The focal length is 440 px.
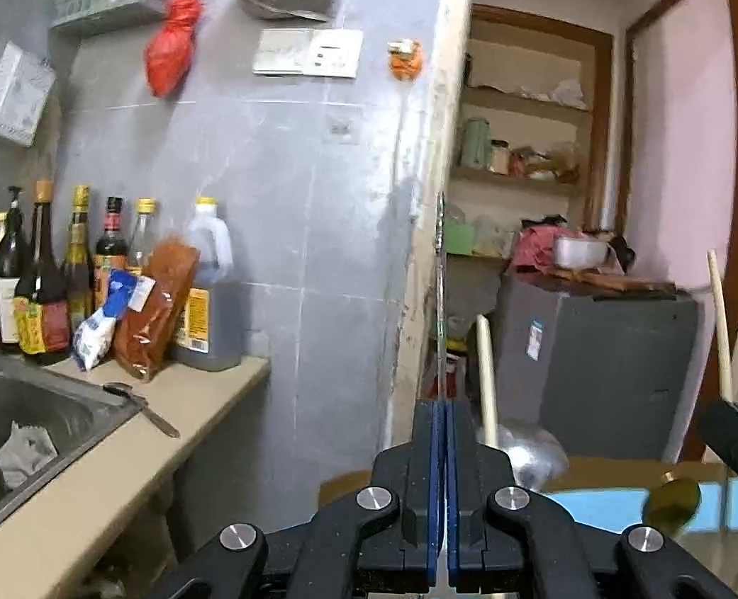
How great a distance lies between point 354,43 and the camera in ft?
1.997

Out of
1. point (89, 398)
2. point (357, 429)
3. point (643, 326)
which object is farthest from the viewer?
point (643, 326)

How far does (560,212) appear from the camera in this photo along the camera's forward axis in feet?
6.214

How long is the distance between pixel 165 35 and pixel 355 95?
0.348 m

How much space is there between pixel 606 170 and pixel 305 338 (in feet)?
5.470

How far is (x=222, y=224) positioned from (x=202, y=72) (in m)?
0.288

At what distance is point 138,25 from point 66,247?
433 mm

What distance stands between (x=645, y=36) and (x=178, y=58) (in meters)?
1.826

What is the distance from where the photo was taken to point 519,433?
17.3 centimetres

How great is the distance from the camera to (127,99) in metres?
0.659

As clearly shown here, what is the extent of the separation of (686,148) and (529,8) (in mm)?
1072

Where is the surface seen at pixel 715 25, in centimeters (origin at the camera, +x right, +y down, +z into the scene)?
(105.8, -90.0, 84.5)

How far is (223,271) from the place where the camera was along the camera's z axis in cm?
60.8

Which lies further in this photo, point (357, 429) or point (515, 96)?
point (515, 96)

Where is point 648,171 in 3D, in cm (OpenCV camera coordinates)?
(107.5, -51.3, 139.9)

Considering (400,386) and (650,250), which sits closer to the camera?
(400,386)

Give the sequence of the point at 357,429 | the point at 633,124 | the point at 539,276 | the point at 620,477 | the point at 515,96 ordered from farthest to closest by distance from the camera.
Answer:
the point at 515,96, the point at 633,124, the point at 539,276, the point at 357,429, the point at 620,477

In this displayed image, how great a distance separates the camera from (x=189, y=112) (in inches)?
25.73

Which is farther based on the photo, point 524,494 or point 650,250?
point 650,250

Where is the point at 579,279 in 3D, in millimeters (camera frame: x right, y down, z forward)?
(633, -62, 1209)

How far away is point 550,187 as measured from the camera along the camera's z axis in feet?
6.146

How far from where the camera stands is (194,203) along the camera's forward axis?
0.676m

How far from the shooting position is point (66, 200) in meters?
0.677
